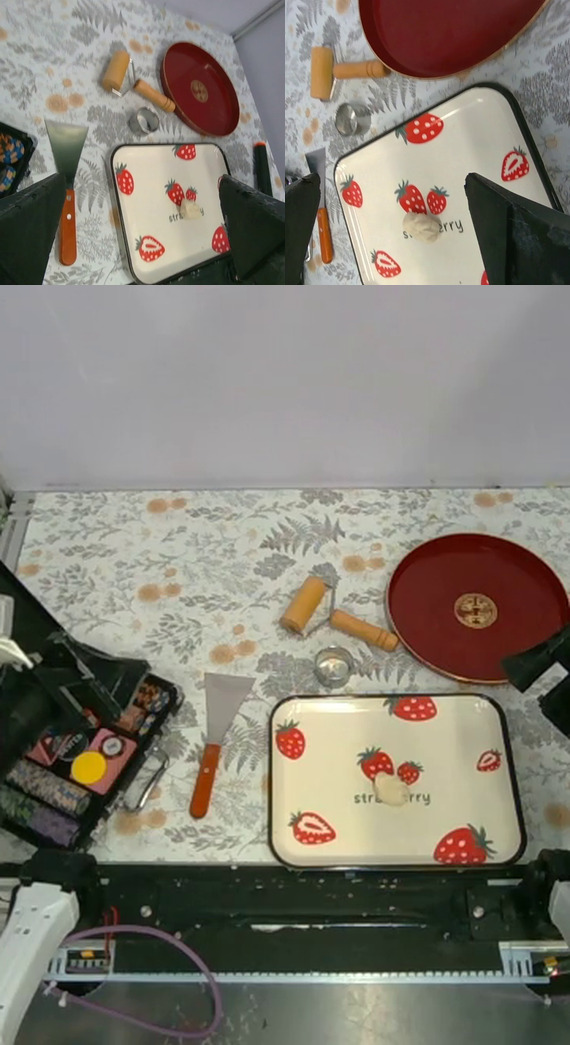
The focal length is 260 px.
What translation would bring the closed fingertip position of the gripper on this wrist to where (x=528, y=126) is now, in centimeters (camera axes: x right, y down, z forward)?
(12.6, -3.7, 14.2)

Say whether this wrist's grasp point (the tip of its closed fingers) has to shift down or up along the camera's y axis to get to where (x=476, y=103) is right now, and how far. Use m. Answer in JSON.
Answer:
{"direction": "up", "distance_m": 0.068}

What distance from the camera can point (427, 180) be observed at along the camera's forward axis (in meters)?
0.378

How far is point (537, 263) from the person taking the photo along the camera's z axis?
0.261 feet

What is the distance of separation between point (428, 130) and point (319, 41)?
1.075 ft

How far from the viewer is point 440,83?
36.1 cm

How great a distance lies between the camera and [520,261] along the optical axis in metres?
0.089

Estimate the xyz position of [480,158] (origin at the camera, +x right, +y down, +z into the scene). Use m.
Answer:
(0.065, 0.020, 0.332)

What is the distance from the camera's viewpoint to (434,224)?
0.361m

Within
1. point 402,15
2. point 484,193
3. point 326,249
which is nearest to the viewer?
point 484,193

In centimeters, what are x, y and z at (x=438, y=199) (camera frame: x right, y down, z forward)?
(1.4, 8.2, 36.9)

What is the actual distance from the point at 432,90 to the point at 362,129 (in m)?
0.144

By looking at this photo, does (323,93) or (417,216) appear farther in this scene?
(323,93)

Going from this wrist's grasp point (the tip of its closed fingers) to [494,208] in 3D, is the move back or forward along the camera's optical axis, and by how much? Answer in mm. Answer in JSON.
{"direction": "back", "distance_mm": 38}

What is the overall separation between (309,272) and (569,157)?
1.961 ft

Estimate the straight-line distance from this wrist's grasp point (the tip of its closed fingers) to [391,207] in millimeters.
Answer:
288

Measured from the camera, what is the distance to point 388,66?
0.374 meters

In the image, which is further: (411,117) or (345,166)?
(345,166)

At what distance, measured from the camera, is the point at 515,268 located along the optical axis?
0.305 ft

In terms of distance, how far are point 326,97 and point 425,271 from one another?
0.352 meters

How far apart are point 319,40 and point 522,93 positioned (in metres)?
0.419

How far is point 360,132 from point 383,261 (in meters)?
0.229

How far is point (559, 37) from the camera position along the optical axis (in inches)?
11.16

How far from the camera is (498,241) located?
0.108 m

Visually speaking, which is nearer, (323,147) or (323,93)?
(323,93)

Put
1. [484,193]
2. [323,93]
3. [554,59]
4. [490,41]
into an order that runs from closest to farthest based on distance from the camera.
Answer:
[484,193], [554,59], [490,41], [323,93]

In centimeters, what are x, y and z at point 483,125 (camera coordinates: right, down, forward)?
(6.7, -2.1, 32.7)
